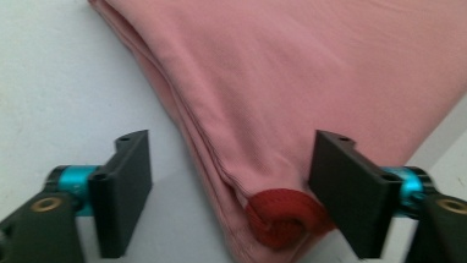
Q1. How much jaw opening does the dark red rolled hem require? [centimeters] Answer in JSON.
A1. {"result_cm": 2}

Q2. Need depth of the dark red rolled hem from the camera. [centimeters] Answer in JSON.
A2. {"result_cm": 8}

